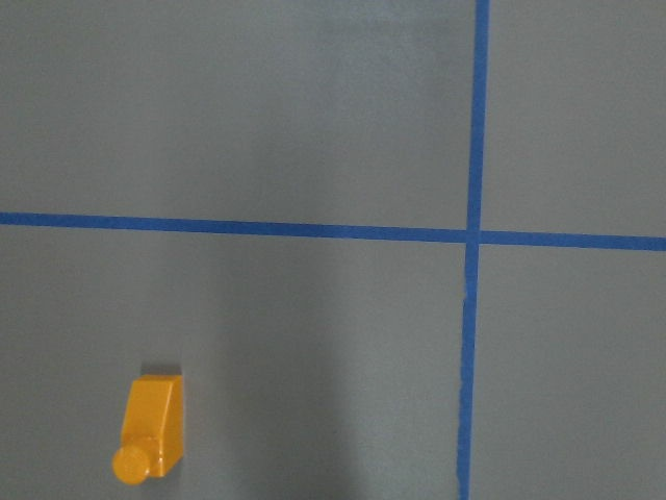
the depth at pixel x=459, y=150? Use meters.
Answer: approximately 0.359 m
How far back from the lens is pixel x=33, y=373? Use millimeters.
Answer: approximately 382 mm
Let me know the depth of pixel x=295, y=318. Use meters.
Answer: approximately 0.369 m
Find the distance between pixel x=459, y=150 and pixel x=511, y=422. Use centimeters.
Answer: approximately 20.7 cm
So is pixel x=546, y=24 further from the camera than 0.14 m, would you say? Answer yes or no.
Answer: yes
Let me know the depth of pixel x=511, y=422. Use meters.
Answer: approximately 0.359 m
